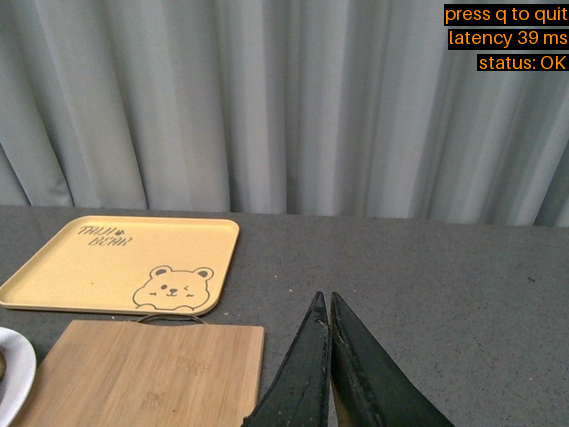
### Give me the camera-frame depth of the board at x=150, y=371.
~0.386 m

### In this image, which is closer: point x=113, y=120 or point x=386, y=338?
point x=386, y=338

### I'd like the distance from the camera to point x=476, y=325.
~0.456 m

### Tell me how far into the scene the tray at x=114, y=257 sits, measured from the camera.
~0.585 m

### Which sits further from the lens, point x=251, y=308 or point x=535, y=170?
point x=535, y=170

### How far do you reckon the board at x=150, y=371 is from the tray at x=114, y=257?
~0.257 m

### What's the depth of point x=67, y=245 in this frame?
~0.614 m

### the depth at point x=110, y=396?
~0.362 m

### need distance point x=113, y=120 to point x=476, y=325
~0.637 m

